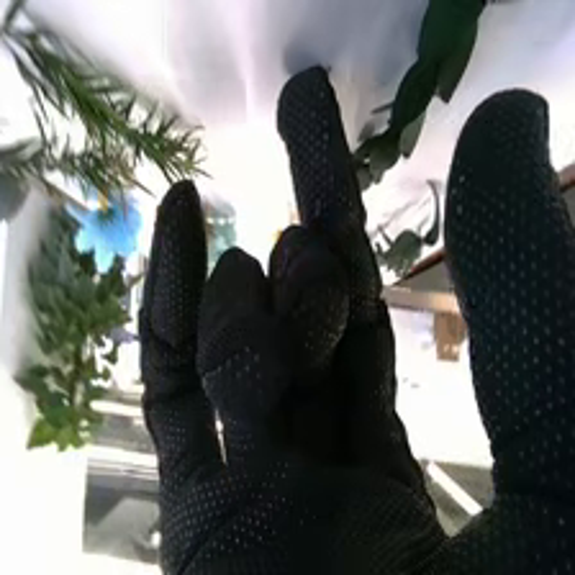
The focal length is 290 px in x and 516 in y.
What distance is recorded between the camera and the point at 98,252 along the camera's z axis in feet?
0.71

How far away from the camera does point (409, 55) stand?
3.83 inches

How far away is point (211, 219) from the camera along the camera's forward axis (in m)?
0.22

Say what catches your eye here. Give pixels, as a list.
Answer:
- needle-leaved sprig [109,121]

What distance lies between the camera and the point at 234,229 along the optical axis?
232 millimetres

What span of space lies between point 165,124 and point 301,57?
0.07 meters

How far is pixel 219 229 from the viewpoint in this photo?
22.2 centimetres

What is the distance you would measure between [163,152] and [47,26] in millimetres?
45

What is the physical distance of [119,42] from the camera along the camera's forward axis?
102 mm

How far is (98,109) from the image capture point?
0.12 m

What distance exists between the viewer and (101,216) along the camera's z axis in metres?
0.22

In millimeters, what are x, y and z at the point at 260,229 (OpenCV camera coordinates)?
(-24, -25, 232)

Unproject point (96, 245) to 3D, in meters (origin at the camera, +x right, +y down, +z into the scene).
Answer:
(-0.146, -0.017, 0.216)
